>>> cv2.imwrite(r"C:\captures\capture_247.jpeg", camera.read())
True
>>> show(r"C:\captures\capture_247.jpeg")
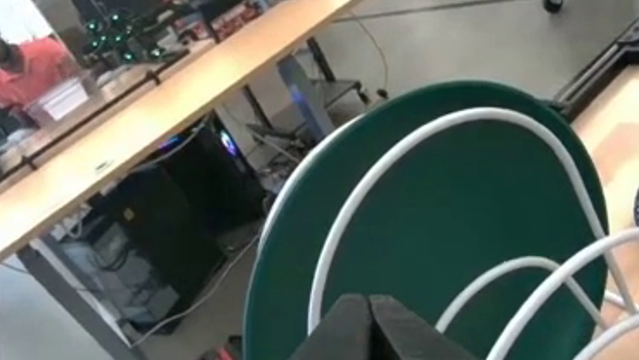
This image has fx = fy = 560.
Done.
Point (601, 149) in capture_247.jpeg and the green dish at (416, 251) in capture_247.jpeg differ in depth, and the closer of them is the green dish at (416, 251) in capture_247.jpeg.
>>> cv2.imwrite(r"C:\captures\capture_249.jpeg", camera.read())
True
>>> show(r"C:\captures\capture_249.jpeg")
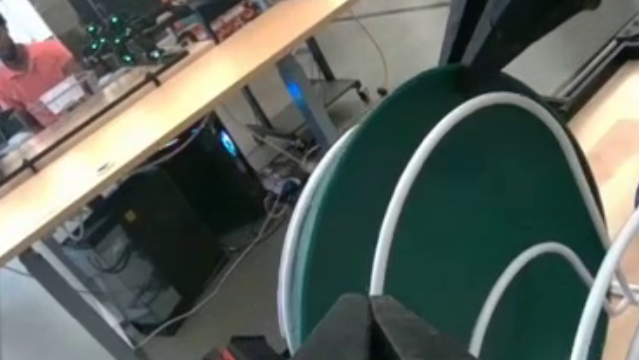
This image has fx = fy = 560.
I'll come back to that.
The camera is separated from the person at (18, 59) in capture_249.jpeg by 263 cm.
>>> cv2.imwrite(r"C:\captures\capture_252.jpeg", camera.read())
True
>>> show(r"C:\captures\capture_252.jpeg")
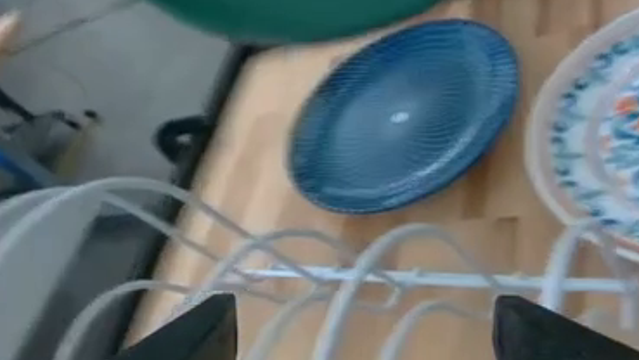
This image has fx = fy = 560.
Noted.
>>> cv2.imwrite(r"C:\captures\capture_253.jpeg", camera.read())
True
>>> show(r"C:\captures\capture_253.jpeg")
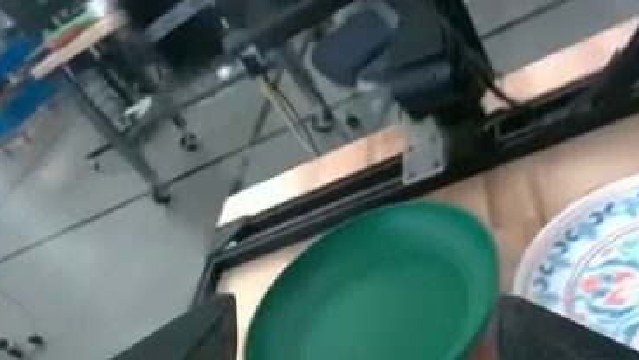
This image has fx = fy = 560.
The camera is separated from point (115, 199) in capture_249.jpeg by 212 cm.
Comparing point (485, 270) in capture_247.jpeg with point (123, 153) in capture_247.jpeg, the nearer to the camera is point (485, 270) in capture_247.jpeg.
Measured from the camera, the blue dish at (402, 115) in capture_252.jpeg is 52 cm away.
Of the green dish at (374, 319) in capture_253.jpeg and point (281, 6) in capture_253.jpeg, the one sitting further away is the green dish at (374, 319) in capture_253.jpeg.
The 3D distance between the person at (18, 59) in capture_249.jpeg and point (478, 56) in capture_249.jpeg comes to 281 cm.
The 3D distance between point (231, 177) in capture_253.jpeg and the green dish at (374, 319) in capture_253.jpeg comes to 262 cm.
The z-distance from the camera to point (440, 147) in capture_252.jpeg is 46 cm.
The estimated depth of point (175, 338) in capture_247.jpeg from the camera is 222 cm.
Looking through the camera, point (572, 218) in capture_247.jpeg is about 33 cm away.
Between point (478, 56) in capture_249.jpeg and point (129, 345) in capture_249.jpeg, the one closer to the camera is point (478, 56) in capture_249.jpeg.
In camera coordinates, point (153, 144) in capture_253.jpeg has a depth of 416 cm.
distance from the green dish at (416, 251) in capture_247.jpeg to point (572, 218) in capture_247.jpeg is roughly 11 cm
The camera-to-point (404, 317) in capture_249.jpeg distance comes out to 9 cm.
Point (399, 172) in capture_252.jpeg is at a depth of 47 cm.
